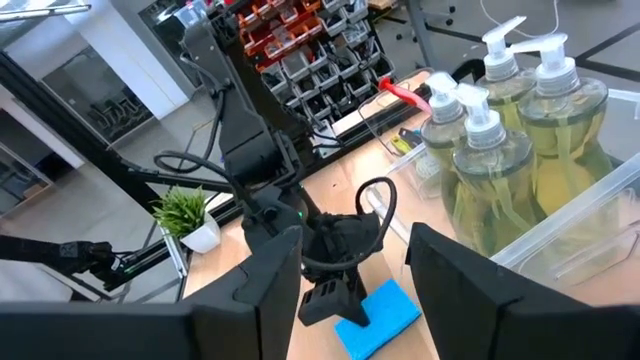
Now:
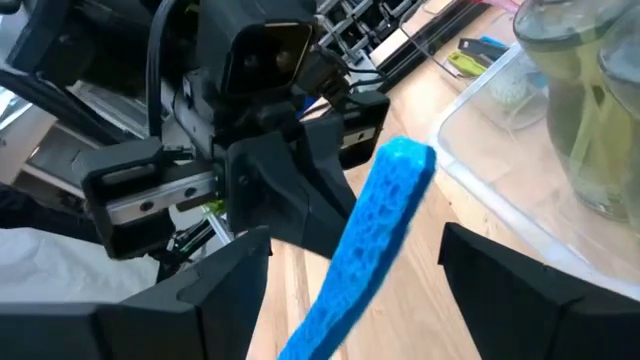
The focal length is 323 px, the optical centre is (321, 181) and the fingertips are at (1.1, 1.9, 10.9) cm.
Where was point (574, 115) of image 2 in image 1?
[453, 190]
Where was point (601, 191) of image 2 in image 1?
[469, 240]
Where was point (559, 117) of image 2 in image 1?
[447, 190]
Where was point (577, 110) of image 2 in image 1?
[455, 187]
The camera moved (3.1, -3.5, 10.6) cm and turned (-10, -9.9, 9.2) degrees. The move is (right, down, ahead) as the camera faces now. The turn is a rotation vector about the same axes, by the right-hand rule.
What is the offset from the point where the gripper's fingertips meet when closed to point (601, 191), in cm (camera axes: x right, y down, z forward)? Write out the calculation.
Match in image 1: (469, 240)
Lens distortion: small
Corrected for the turn = (469, 240) rotated by (10, 9.9, -9.2) degrees = (545, 155)
Shift in x = 545 - 601 = -56 px
Pixels from centre = 545 - 321 = 224 px
Depth = (focal length × move right - pixels from centre × move ahead) / shift = (323 × 3.1 - 224 × 10.6) / (-56) = (1001.3 - 2374.4) / (-56) = -1373.1 / (-56) = 24.5 cm
Right of the camera ≈ 21.6 cm
Down from the camera ≈ 0.7 cm
Offset = (right, down, depth) - fingertips = (21.6, 0.7, 24.5) - (1.1, 1.9, 10.9) = (20.5, -1.2, 13.6) cm
Between the fingers? no
